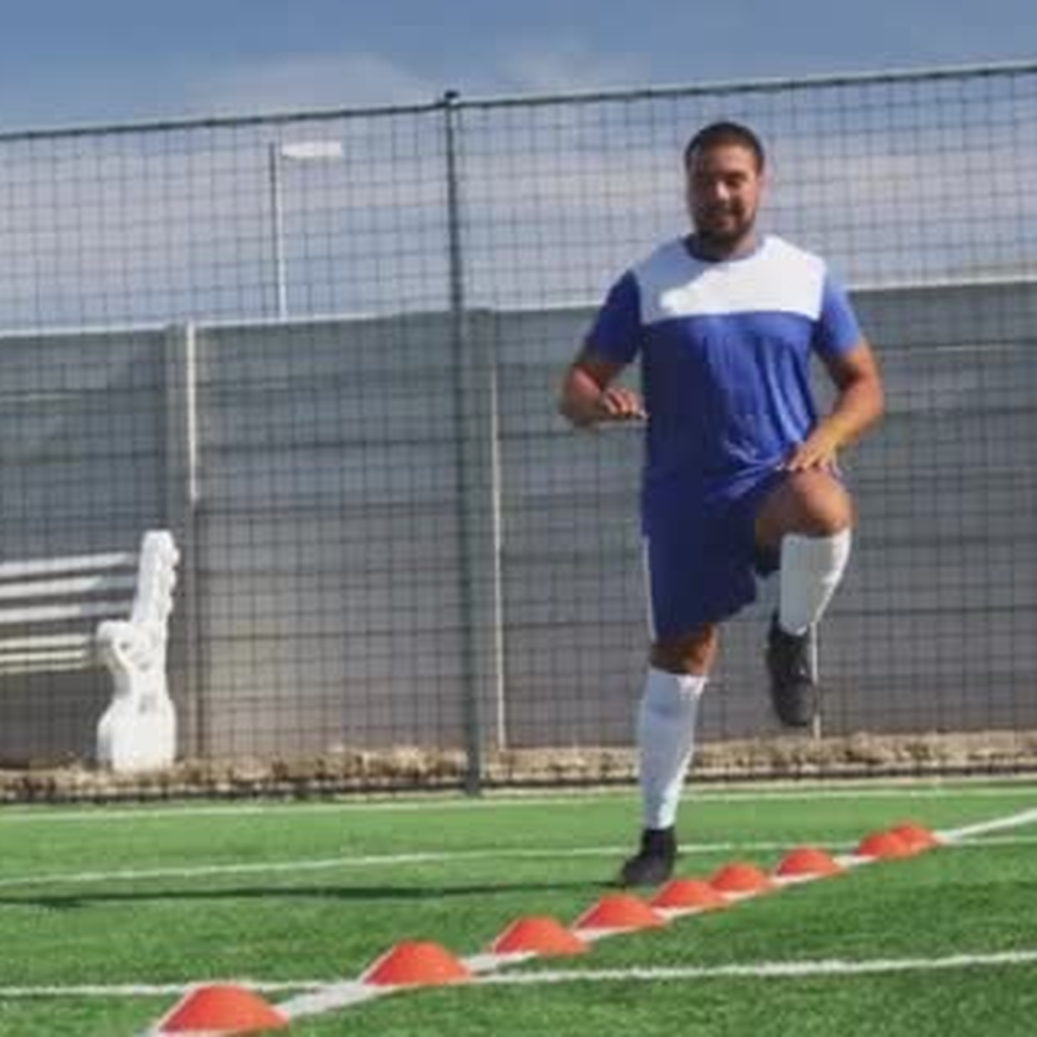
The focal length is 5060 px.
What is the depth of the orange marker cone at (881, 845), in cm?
1221.0
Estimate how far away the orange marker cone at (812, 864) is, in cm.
1126.5
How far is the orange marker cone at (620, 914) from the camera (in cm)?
942.2
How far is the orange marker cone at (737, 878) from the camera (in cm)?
1060.7
